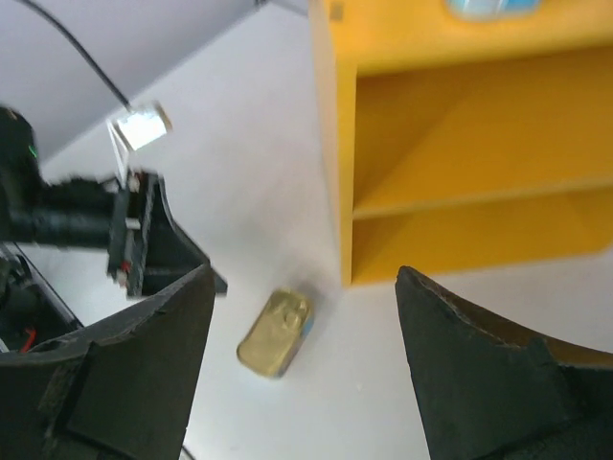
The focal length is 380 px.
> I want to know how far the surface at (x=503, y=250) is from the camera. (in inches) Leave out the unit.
19.3
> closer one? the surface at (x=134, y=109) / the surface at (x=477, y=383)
surface at (x=477, y=383)
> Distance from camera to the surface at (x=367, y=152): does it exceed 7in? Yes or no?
yes
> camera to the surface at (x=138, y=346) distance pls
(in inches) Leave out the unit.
3.2
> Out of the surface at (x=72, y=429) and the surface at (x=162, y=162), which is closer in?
surface at (x=72, y=429)
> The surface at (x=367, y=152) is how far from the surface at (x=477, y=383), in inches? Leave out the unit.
11.8
